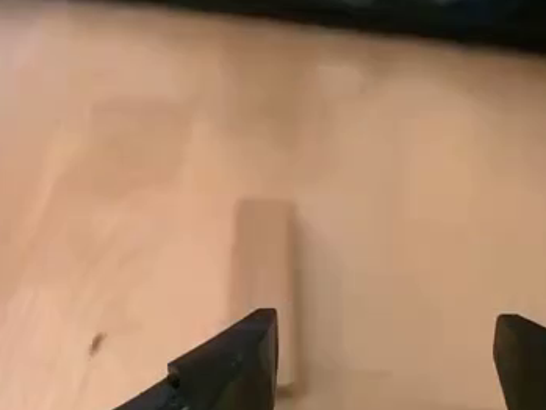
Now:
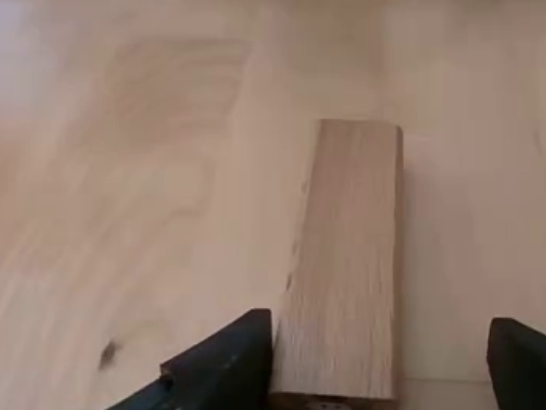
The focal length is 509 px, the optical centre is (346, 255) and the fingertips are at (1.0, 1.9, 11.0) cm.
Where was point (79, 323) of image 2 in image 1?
[76, 323]
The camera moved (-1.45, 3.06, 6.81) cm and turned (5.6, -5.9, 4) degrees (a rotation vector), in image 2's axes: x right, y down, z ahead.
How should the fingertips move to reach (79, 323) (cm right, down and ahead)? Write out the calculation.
Same point in image 1: (76, 323)
Lens distortion: small
Corrected for the turn = (76, 323) rotated by (-5.6, 5.9, -4) degrees = (142, 387)
Shift in y = 387 - 323 = 64 px
Pixels from centre = 387 - 255 = 132 px
Depth = (focal length * move down - pixels from centre * move ahead) / shift = (509 * 3.06 - 132 * 6.81) / 64 = (1557.54 - 898.92) / 64 = 658.62 / 64 = 10.3 cm
Right of the camera = (x - centre x) * depth / focal length = (79 - 346) * 10.3 / 509 = -5.4 cm
Down from the camera = (y - centre y) * depth / focal length = (323 - 255) * 10.3 / 509 = 1.4 cm
Offset = (right, down, depth) - fingertips = (-5.4, 1.4, 10.3) - (1.0, 1.9, 11.0) = (-6.4, -0.5, -0.7) cm
Is that point where the fingertips would close? no
